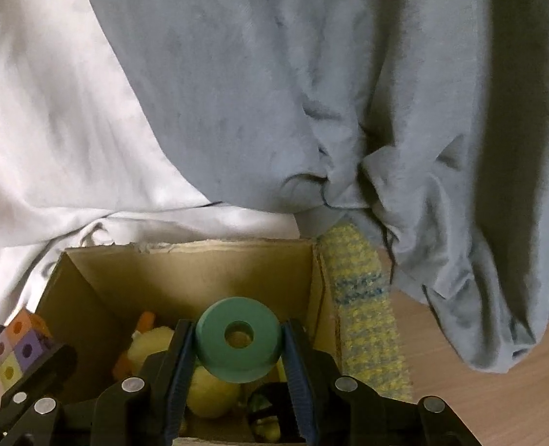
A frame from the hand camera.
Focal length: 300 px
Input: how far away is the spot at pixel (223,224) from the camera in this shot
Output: Somewhere near 16.0 inches.
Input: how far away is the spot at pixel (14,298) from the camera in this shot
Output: Somewhere near 12.4 inches.
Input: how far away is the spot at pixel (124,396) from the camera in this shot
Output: Somewhere near 2.4 inches.
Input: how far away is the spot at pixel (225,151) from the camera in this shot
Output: Somewhere near 11.8 inches.
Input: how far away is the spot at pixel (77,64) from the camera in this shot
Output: Somewhere near 9.7 inches.
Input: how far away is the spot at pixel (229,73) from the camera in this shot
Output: Somewhere near 8.7 inches.
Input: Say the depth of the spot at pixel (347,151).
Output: It's 12.2 inches away.
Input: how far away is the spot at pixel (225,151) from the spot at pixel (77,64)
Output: Around 7.9 inches.
